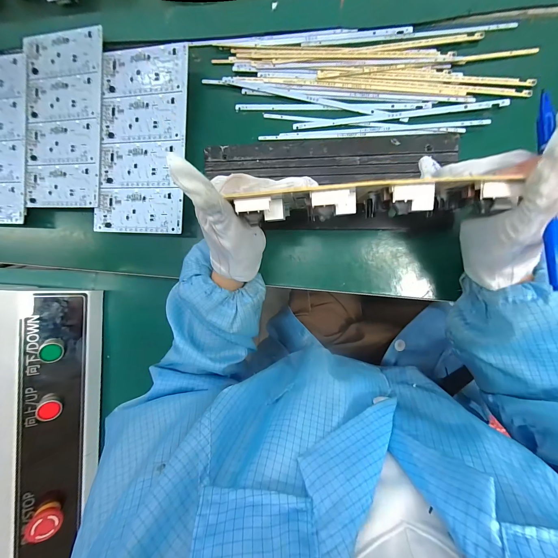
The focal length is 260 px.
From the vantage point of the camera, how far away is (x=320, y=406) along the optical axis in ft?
0.720

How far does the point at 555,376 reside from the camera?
22.6 cm

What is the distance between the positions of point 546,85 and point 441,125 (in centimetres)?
9.9

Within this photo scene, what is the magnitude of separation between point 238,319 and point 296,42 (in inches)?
12.65

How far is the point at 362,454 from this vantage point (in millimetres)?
181

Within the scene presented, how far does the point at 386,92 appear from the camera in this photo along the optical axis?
0.926 feet

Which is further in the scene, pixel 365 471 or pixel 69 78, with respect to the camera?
pixel 69 78

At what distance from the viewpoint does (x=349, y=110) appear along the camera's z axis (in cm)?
29.1

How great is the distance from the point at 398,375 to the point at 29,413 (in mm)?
496

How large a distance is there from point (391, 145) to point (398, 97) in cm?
5.6

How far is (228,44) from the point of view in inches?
12.28

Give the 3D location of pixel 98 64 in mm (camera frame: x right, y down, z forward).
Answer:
(-226, -269, 322)

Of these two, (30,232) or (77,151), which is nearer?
(77,151)

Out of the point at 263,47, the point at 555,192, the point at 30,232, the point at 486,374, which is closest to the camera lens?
the point at 555,192

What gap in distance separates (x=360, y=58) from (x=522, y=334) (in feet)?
1.035

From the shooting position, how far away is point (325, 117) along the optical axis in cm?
29.7

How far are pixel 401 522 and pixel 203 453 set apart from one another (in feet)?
0.451

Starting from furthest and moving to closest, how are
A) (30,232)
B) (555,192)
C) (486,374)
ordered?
(30,232) > (486,374) > (555,192)

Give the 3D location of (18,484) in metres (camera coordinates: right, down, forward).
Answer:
(-0.344, 0.271, 0.339)

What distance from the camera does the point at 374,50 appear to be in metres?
0.279

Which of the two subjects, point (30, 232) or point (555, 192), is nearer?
point (555, 192)

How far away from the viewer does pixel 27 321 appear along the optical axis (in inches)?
13.78

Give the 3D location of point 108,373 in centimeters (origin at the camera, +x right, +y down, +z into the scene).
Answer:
(-28.3, 15.8, 42.7)
